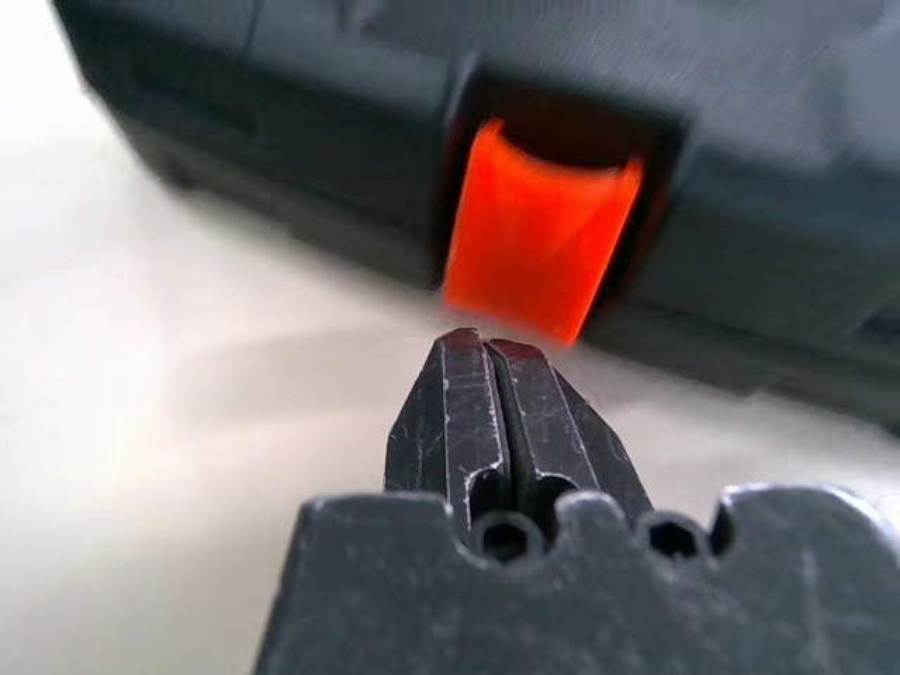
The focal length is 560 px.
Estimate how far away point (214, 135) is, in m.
0.11
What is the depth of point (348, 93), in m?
0.09
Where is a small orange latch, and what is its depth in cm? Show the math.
Pixel: (539, 224)
Endpoints: (460, 205), (611, 255)
Apparent size = √((611 - 460)² + (255 - 205)²) = 159 px
Physical size ≈ 2.7 cm
Depth = focal length · physical size / apparent size = 560 · 2.7 / 159 = 9.5 cm
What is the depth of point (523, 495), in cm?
6.4
